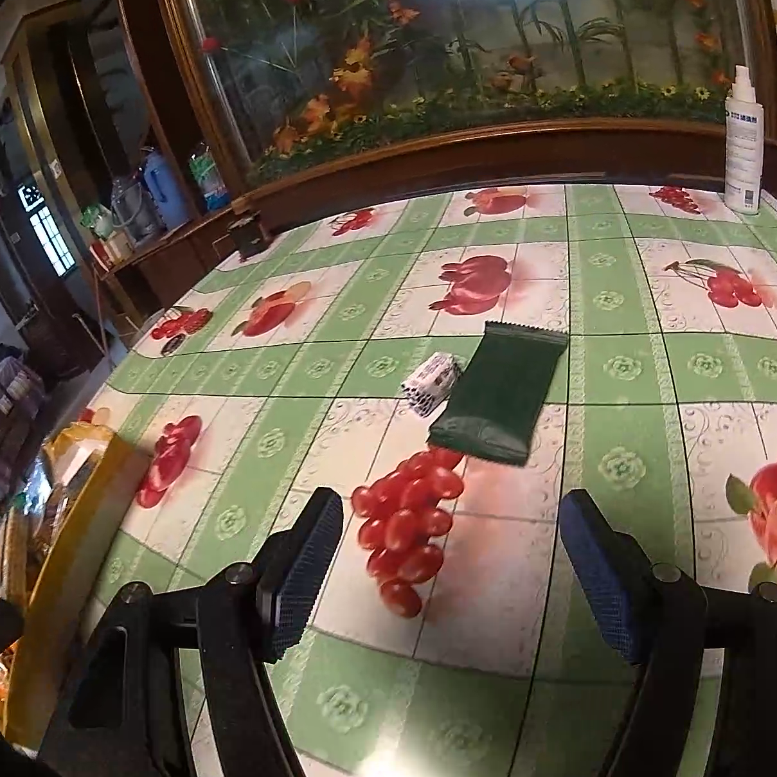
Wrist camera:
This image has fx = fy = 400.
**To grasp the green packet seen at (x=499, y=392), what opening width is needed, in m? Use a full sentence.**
The true width of the green packet seen at (x=499, y=392) is 0.05 meters.

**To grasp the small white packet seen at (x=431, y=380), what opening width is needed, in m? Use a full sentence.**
The true width of the small white packet seen at (x=431, y=380) is 0.02 meters.

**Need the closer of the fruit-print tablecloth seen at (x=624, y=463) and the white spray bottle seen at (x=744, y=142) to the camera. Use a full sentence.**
Weighing the fruit-print tablecloth seen at (x=624, y=463) against the white spray bottle seen at (x=744, y=142) for camera distance, the nearer is the fruit-print tablecloth.

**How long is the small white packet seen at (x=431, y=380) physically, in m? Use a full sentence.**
Tip to tip, the small white packet seen at (x=431, y=380) measures about 0.04 meters.

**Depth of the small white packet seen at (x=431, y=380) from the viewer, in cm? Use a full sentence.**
The small white packet seen at (x=431, y=380) sits 21 centimeters from the camera.

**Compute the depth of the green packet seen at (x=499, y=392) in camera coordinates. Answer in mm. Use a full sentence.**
In this image, the depth of the green packet seen at (x=499, y=392) is roughly 208 millimeters.

